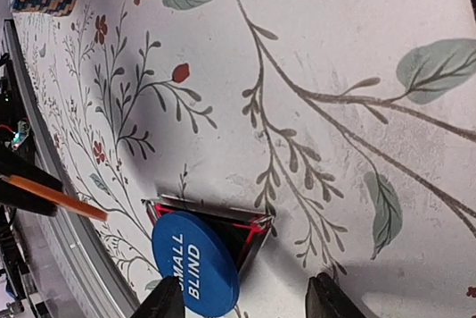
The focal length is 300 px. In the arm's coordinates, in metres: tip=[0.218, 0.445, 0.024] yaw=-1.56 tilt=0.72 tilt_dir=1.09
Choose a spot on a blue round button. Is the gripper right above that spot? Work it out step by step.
Blue round button: at (189, 253)
Where the gripper would land: (271, 268)
Gap right in the image ≈ -0.028 m
Gap up in the image ≈ 0.003 m
Image right, in the arm's axes = (cos(yaw), sin(yaw)) = (cos(-1.56), sin(-1.56)) = (0.011, -1.000)
Image up, in the arm's axes = (-sin(yaw), cos(yaw)) = (1.000, 0.011)
Move = gap right × image right + gap up × image up = -0.028 × (0.011, -1.000) + 0.003 × (1.000, 0.011) = (0.003, 0.028) m
Goal = tip + move = (0.218, 0.445) + (0.003, 0.028) = (0.221, 0.473) m
Length of the move = √(0.003² + 0.028²) = 0.028 m
Lined up (within 0.02 m)? 0.028 ≥ 0.02, so no
